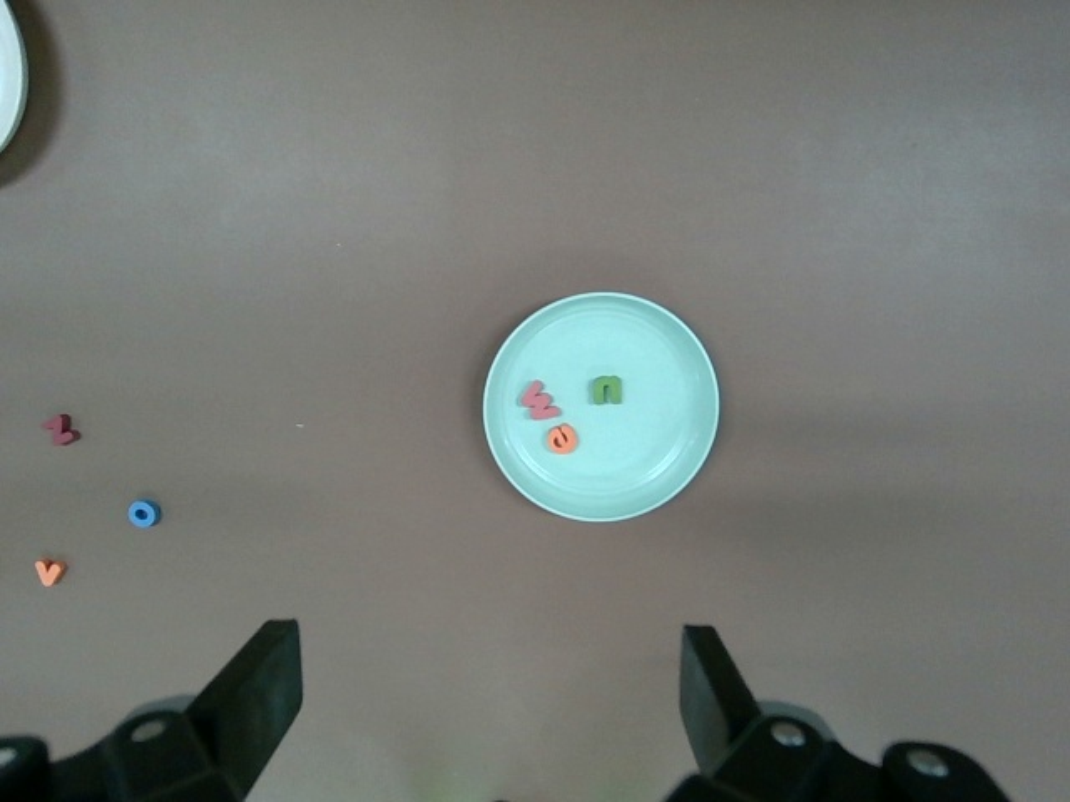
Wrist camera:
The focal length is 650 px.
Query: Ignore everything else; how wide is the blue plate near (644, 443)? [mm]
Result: 197 millimetres
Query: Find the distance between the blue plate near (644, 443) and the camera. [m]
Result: 0.572 metres
